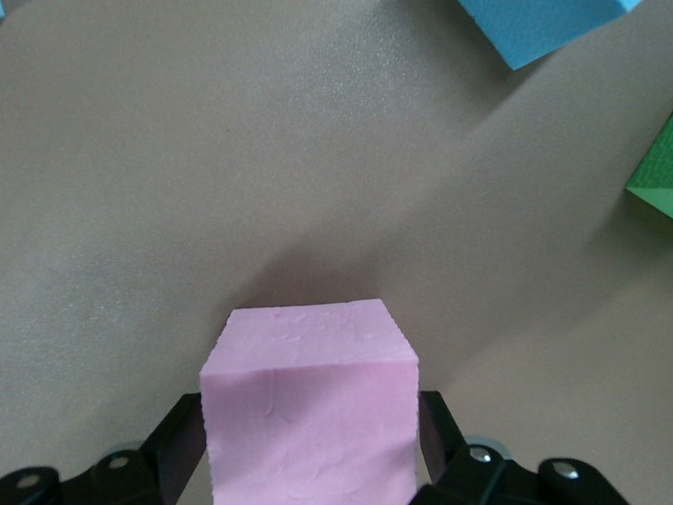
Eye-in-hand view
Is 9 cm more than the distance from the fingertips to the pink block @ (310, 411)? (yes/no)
Yes.
